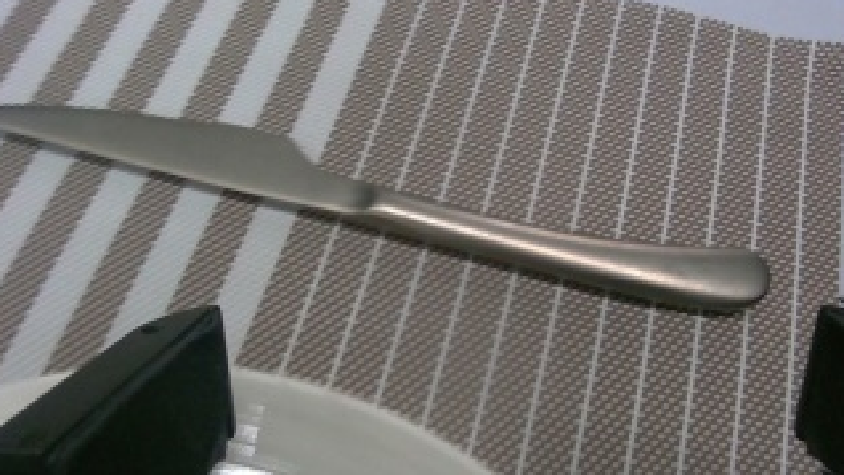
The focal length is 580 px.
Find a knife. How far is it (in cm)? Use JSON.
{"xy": [428, 216], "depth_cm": 15.7}
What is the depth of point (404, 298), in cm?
15.4
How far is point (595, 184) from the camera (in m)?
0.17
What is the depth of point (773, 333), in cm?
15.5
